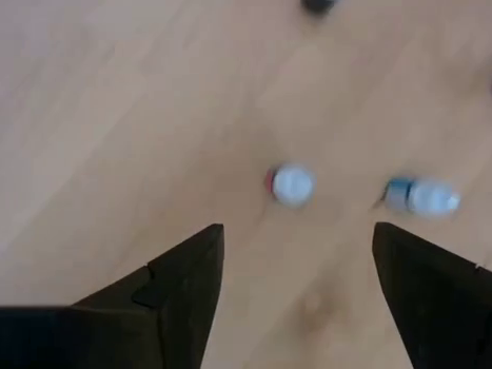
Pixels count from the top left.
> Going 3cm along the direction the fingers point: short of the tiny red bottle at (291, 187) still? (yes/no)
Yes
